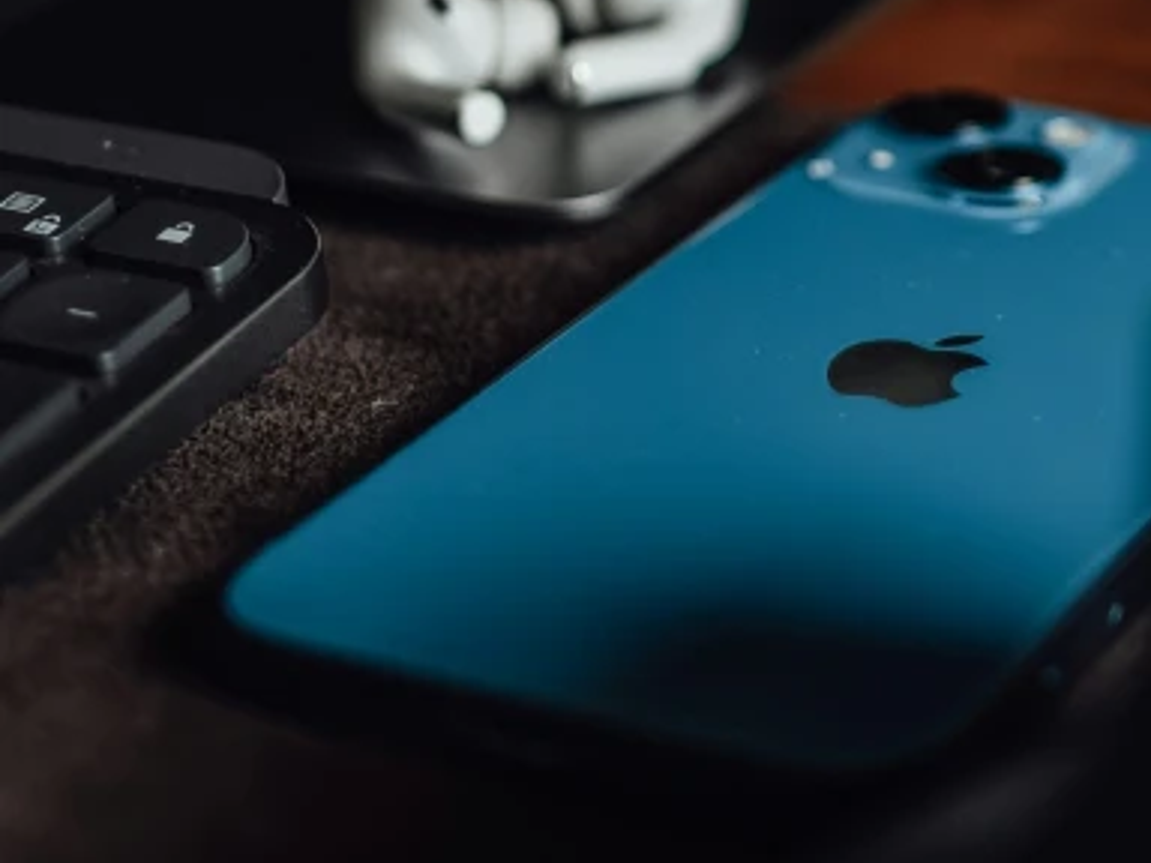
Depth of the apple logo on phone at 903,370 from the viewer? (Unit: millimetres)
418 mm

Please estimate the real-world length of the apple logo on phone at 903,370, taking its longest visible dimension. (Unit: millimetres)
17 mm

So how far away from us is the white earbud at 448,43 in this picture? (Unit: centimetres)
47.9 cm

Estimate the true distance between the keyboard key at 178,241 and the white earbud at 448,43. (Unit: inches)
2.8 in

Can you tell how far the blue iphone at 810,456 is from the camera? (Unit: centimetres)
40.1 cm

